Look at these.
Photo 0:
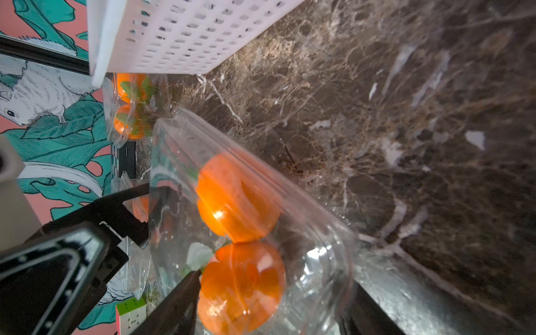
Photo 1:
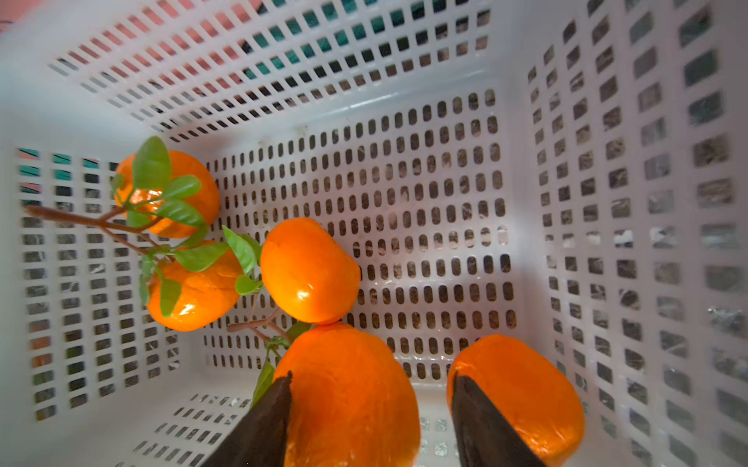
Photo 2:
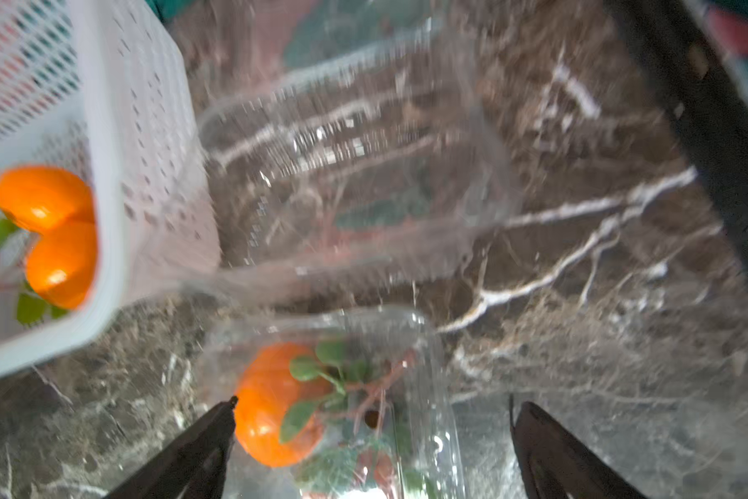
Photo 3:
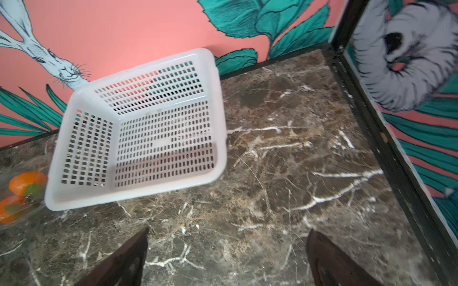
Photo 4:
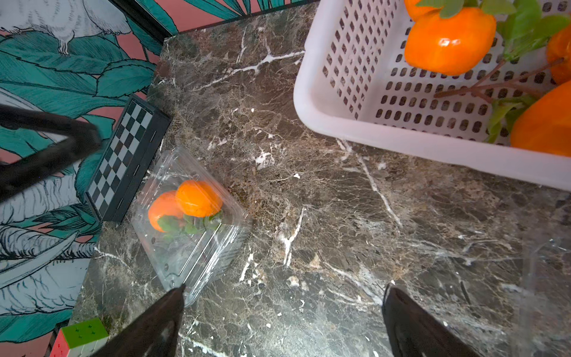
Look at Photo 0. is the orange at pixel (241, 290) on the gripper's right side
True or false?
False.

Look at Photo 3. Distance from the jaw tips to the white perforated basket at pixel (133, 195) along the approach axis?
13.8cm.

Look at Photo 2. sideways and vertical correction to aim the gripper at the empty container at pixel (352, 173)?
Jog 1.7cm left and 4.6cm up.

